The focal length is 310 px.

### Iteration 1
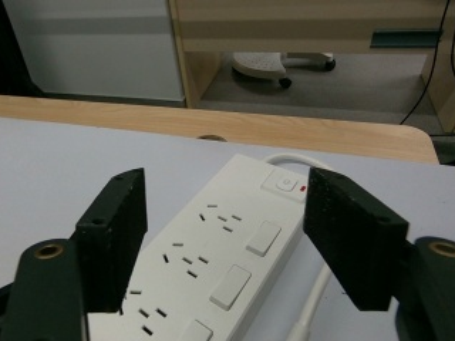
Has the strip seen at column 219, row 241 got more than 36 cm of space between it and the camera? no
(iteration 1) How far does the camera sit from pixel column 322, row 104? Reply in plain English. Relative to the camera, pixel column 322, row 104 sits at a depth of 154.5 cm.
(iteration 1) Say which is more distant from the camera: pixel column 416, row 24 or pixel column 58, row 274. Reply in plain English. Seen from the camera, of pixel column 416, row 24 and pixel column 58, row 274 the further one is pixel column 416, row 24.

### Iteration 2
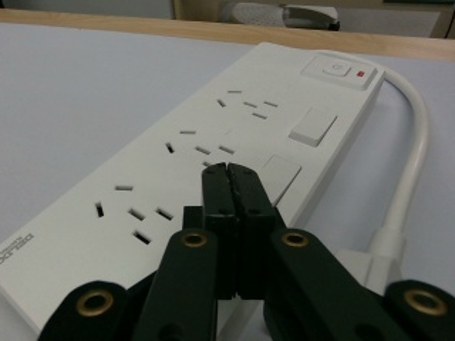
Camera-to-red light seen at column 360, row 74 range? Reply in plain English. The red light seen at column 360, row 74 is at a depth of 18.6 cm.
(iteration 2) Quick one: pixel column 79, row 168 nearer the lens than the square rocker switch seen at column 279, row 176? no

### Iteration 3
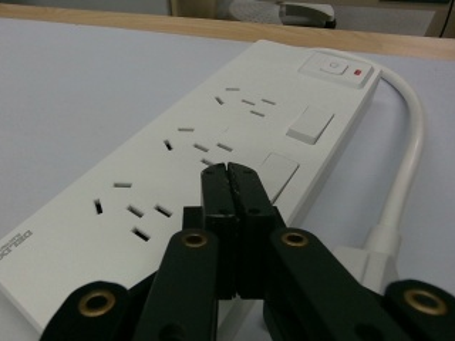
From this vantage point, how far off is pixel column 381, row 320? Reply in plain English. The picture puts pixel column 381, row 320 at a depth of 5.1 cm.
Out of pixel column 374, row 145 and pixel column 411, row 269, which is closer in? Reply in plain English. Weighing pixel column 374, row 145 against pixel column 411, row 269 for camera distance, the nearer is pixel column 411, row 269.
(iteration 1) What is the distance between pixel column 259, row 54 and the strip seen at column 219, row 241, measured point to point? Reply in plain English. Pixel column 259, row 54 and the strip seen at column 219, row 241 sit about 172.4 cm from each other.

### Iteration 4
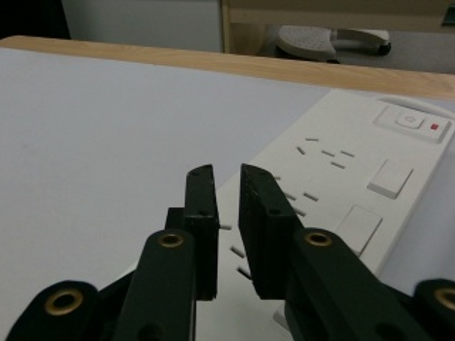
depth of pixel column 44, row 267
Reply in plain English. The camera is separated from pixel column 44, row 267 by 16.6 cm.
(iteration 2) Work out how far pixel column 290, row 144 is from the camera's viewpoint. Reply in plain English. The picture puts pixel column 290, row 144 at a depth of 14.7 cm.
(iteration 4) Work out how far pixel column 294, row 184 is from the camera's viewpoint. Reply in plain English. The picture puts pixel column 294, row 184 at a depth of 17.4 cm.
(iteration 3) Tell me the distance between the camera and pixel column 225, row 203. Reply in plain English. Looking through the camera, pixel column 225, row 203 is about 8.1 cm away.
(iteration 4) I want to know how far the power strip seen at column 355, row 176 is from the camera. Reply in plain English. The power strip seen at column 355, row 176 has a depth from the camera of 17.5 cm.
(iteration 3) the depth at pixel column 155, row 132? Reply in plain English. The camera's distance to pixel column 155, row 132 comes out to 15.1 cm.
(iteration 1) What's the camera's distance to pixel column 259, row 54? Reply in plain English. The camera sees pixel column 259, row 54 at a depth of 178.1 cm.
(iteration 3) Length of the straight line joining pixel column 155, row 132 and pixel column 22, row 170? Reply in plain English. The real-world distance between pixel column 155, row 132 and pixel column 22, row 170 is approximately 8.4 cm.
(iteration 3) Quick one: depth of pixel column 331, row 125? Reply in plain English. Pixel column 331, row 125 appears at a camera distance of 15.7 cm.
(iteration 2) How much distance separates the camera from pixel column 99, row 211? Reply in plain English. Measured from the camera, pixel column 99, row 211 is 12.1 cm away.
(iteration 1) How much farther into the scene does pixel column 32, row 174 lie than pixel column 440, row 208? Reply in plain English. Seen from the camera, pixel column 32, row 174 lies further off than pixel column 440, row 208 by about 6.4 cm.
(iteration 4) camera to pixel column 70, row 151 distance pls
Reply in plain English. The z-distance from the camera to pixel column 70, row 151 is 24.4 cm.
